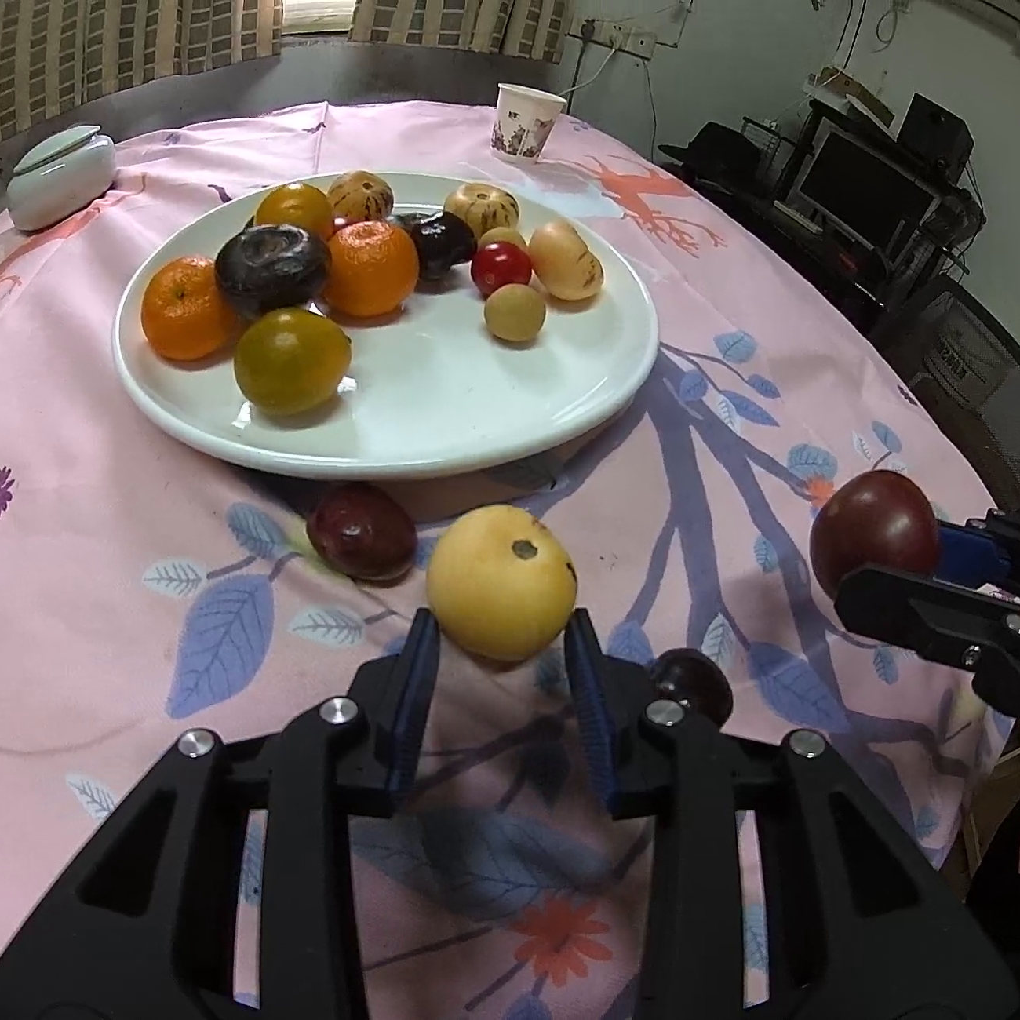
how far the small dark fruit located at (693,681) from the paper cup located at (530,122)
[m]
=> 0.493 metres.
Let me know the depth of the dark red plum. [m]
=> 0.129 metres.
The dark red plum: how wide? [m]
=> 0.033 metres.
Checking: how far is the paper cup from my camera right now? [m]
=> 0.372 metres.
